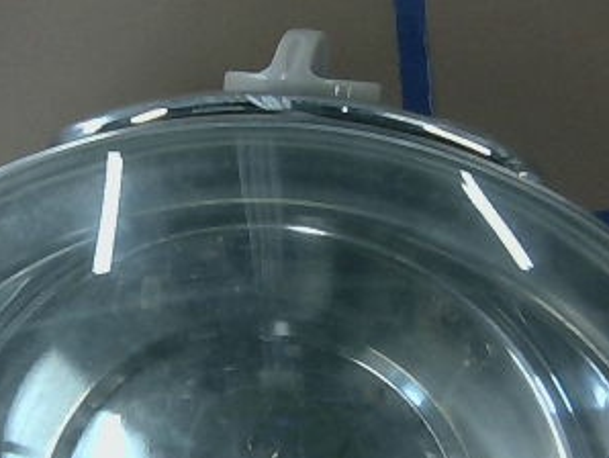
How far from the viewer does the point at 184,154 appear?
19.4cm

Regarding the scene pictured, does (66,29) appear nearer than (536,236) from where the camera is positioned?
No

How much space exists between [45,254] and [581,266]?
112 mm

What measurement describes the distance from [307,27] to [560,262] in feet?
0.49

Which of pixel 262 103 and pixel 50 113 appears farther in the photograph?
pixel 50 113

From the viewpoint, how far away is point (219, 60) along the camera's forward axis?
316mm

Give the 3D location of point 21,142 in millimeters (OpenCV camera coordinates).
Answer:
(-96, -30, 317)

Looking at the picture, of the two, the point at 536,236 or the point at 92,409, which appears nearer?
the point at 536,236

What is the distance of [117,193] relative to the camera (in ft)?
0.65

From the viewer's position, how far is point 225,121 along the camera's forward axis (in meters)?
0.19

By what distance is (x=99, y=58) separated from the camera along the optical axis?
316mm

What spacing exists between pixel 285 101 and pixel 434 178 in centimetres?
3.5

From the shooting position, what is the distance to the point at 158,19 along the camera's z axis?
315 millimetres

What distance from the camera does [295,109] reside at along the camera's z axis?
19.4cm

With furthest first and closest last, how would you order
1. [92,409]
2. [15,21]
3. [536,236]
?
1. [15,21]
2. [92,409]
3. [536,236]

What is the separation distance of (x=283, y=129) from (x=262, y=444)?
0.386 ft

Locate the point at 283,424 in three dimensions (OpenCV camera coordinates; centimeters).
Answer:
(-0.6, 5.7, 27.4)

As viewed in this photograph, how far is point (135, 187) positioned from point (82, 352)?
75 millimetres

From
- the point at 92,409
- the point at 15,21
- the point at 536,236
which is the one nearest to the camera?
the point at 536,236

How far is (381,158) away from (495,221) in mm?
27

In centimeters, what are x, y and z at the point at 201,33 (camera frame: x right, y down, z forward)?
(-3.4, -6.5, 31.6)

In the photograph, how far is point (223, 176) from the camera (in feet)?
0.66

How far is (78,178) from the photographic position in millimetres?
193
